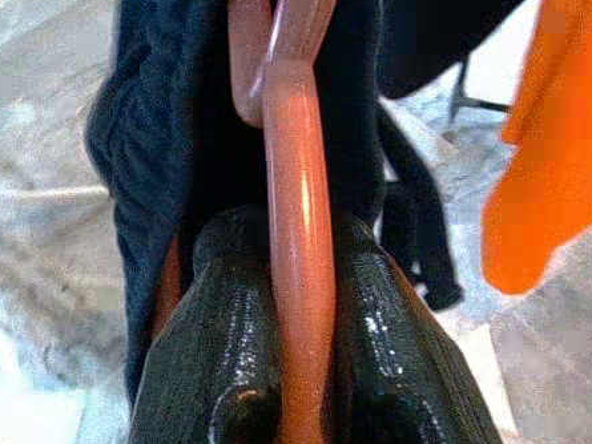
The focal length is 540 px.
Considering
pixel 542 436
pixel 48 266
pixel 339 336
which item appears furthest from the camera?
pixel 48 266

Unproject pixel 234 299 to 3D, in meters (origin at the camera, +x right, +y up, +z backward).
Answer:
(-0.007, -0.009, -0.063)

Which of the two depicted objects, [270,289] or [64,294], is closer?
[270,289]

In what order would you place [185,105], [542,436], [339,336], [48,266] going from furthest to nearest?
[48,266] > [542,436] > [185,105] > [339,336]

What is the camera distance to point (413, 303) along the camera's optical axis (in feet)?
0.215

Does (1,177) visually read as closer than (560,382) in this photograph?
No

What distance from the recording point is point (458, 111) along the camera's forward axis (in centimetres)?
115.7

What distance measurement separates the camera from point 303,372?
63mm

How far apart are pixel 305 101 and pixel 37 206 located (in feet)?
3.732

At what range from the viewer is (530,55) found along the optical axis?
1.834 feet

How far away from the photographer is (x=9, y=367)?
84.7 cm

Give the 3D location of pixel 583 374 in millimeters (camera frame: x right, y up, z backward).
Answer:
(406, -217, -802)

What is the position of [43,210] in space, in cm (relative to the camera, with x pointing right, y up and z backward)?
(-52.2, 2.3, -106.7)

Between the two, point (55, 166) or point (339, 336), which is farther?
point (55, 166)

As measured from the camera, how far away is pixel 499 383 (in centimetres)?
79.8

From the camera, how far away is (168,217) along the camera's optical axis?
0.357 feet

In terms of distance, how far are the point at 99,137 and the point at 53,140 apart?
118.6cm

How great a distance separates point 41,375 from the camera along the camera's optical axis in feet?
2.741

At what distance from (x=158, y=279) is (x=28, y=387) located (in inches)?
33.65

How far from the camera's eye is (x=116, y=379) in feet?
2.695

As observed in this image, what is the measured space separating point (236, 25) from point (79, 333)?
89.8 cm

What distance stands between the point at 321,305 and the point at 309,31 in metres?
0.039

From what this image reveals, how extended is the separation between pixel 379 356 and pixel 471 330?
2.782 ft
